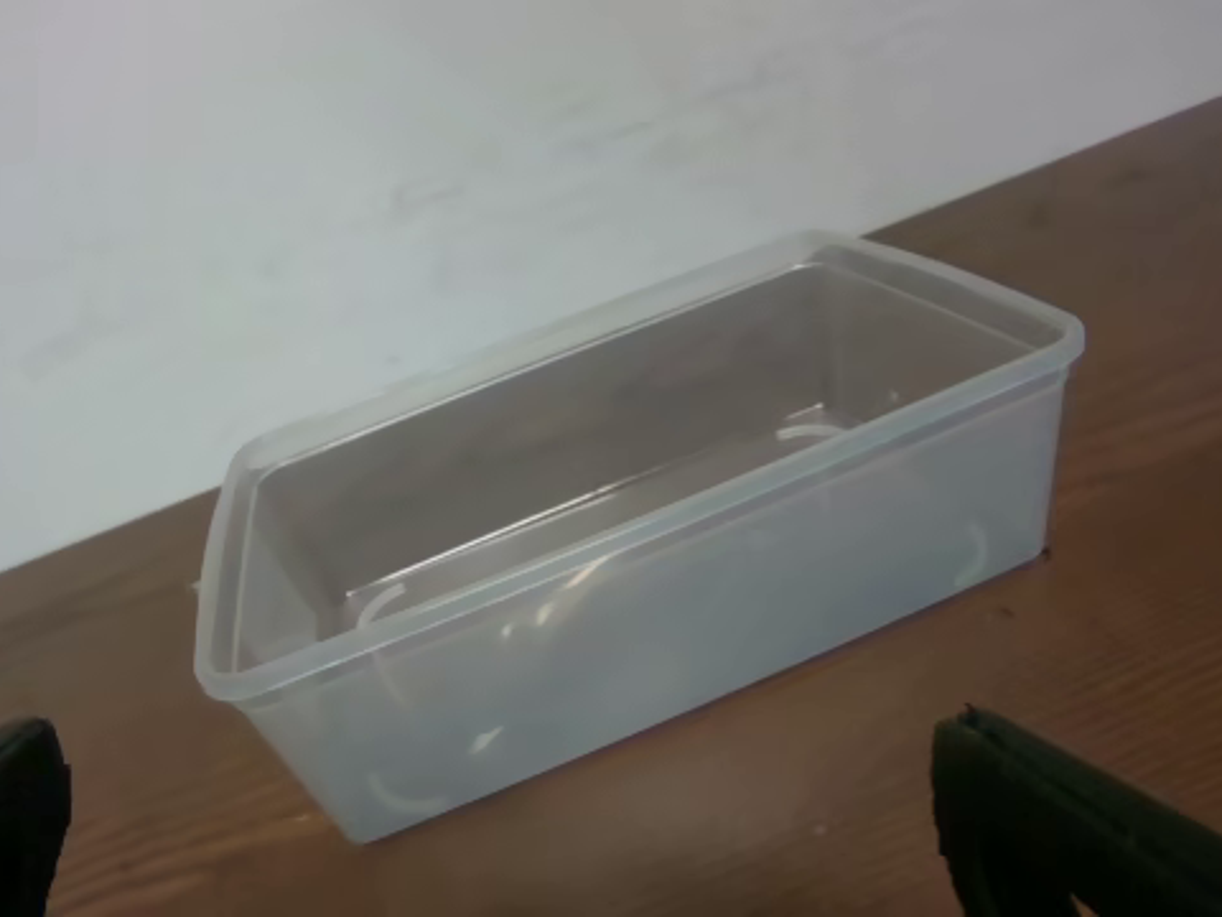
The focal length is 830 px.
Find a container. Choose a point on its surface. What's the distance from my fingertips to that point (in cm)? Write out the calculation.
Where the fingertips would meet: pixel (524, 757), depth ≈ 9.5 cm
Container: pixel (495, 594), depth ≈ 25.6 cm
Ahead = object depth - fingertip depth = 25.6 - 9.5 = 16.1 cm
Right of the fingertips ≈ -1.1 cm
Down from the fingertips ≈ 0.6 cm
Total distance = √(ahead² + right² + down²) = √(16.1² + (-1.1)² + 0.6²) = 16.1 cm
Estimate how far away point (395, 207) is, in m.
0.564
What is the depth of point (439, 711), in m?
0.275
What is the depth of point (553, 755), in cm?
30.7
